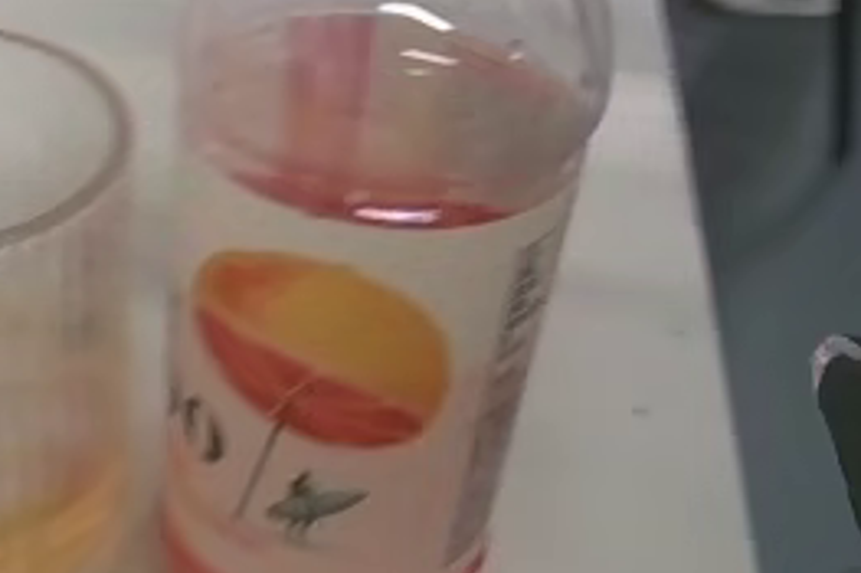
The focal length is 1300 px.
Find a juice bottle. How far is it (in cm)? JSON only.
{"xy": [391, 50], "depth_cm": 17.2}
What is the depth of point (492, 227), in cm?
18.4
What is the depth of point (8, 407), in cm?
20.6
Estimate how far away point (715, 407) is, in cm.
29.6
